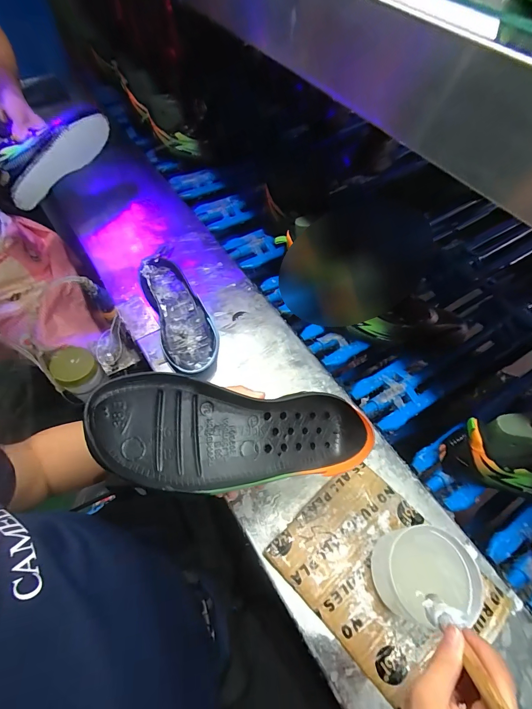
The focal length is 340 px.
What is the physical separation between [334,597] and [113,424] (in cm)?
32.5

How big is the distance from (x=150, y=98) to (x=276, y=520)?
933 millimetres

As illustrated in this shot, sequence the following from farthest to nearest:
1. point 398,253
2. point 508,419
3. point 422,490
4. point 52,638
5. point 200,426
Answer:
point 398,253 → point 422,490 → point 508,419 → point 200,426 → point 52,638

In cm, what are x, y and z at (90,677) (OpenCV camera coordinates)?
(-10.3, 19.0, 18.0)

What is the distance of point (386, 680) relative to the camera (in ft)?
1.114

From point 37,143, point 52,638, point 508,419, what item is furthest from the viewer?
point 37,143

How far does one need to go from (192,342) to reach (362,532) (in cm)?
37.4

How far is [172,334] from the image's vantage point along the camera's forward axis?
0.560m

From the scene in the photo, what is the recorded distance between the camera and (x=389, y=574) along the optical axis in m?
0.344

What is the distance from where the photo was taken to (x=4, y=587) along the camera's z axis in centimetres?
17.1

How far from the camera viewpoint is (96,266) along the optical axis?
63.5 centimetres

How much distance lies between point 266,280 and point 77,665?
63.4cm

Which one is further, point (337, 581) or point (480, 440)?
point (480, 440)

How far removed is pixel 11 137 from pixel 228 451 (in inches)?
27.00

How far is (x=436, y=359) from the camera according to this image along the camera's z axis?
2.030 feet

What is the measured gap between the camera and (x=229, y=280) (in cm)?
66.0

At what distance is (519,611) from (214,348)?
51.6 cm

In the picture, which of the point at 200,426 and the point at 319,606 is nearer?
the point at 200,426

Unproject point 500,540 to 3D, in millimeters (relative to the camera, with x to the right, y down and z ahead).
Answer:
(322, 257, 461)

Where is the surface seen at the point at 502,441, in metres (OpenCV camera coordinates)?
(0.285, 0.107, 0.413)

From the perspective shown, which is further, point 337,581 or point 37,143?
point 37,143

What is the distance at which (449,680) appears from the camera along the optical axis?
0.234 meters

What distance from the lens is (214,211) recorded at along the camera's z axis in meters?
0.823
